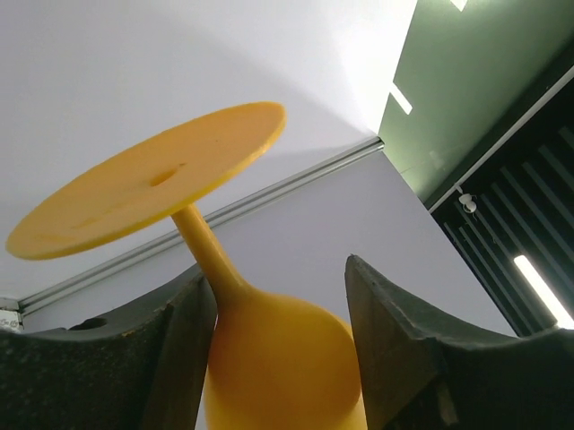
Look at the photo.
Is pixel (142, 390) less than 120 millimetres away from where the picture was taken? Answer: yes
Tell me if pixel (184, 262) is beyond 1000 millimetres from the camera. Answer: no
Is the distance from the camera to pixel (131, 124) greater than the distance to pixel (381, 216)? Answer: no
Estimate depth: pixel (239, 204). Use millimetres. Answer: 872
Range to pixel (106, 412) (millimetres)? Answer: 61
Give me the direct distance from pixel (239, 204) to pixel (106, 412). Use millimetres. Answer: 820
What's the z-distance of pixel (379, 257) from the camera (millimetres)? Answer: 834
